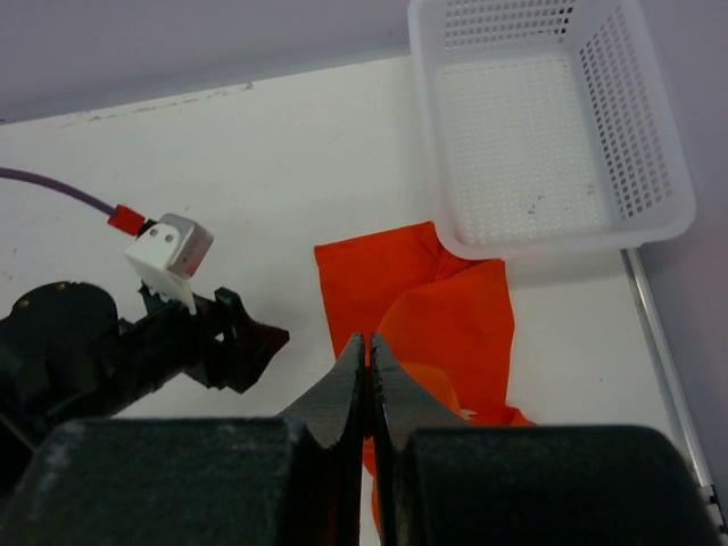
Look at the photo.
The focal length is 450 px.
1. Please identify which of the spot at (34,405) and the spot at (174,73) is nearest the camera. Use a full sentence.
Between the spot at (174,73) and the spot at (34,405), the nearer to the camera turns out to be the spot at (34,405).
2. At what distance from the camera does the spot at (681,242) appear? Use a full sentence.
From where the picture was taken, the spot at (681,242) is about 50.2 cm away.
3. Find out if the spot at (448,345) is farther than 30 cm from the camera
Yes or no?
Yes
